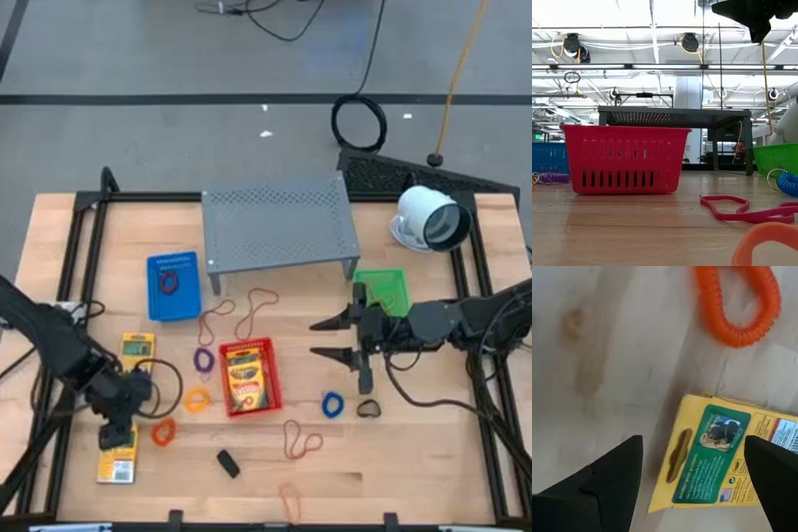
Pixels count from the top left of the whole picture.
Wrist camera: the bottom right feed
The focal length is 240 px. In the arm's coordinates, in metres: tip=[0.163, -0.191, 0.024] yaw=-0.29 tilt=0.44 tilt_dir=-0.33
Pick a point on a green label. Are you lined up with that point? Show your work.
Green label: at (719, 462)
Where the gripper would land: (679, 428)
Gap right in the picture ~ 0.027 m
Gap up in the picture ~ -0.028 m
Picture right, in the arm's axes = (cos(yaw), sin(yaw)) = (cos(-0.29), sin(-0.29)) = (0.958, -0.286)
Picture up, in the arm's axes = (-sin(yaw), cos(yaw)) = (0.286, 0.958)
Move = gap right * picture right + gap up * picture up = 0.027 * (0.958, -0.286) + (-0.028) * (0.286, 0.958) = (0.018, -0.035) m
Target = tip + move = (0.163, -0.191) + (0.018, -0.035) = (0.181, -0.226) m
Distance to move = sqrt(0.018**2 + (-0.035)**2) = 0.039 m
Lined up (within 0.02 m)? 0.039 >= 0.02, so no
